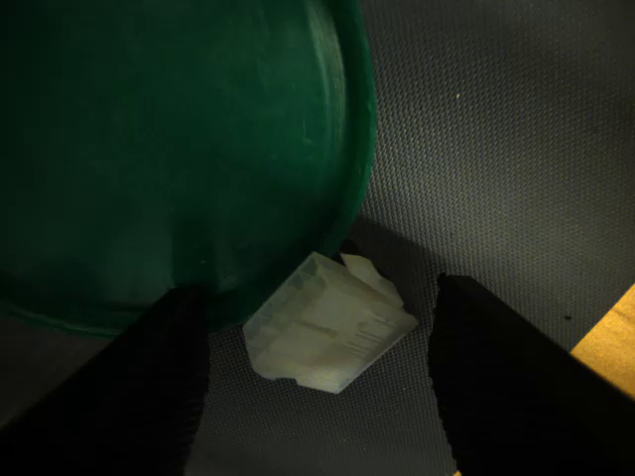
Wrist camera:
Question: Between the point at column 426, row 249 and the point at column 233, row 33, which is further from where the shot was taken?
Answer: In terms of distance to the camera, between the point at column 233, row 33 and the point at column 426, row 249 the larger belongs to the point at column 426, row 249.

Question: is the point at column 477, row 228 behind the point at column 300, row 37 depth-wise
(yes/no)
Answer: Yes.

Question: distance from the point at column 426, row 249 to the point at column 233, row 33, in mm?
Answer: Straight-line distance, the point at column 426, row 249 to the point at column 233, row 33: 59 mm.

Question: what depth is the point at column 133, row 282 at
In mm, please.
Answer: The point at column 133, row 282 sits 119 mm from the camera.

